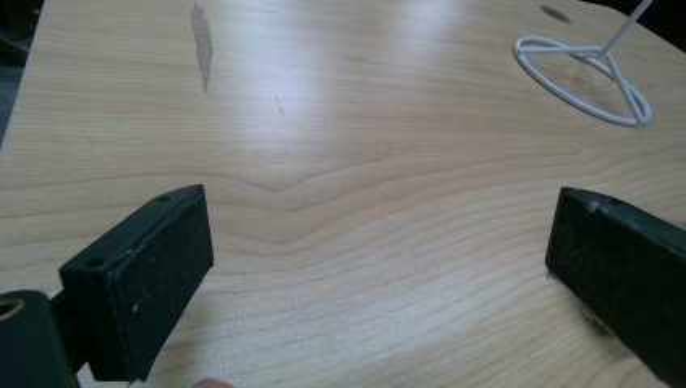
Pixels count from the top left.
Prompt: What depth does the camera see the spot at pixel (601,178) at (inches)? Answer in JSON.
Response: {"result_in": 8.8}

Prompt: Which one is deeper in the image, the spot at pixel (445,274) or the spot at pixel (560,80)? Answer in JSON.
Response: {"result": "spot at pixel (560,80)"}

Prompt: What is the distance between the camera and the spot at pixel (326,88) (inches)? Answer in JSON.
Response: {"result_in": 7.8}

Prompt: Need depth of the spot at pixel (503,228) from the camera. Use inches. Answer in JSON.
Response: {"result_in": 6.5}

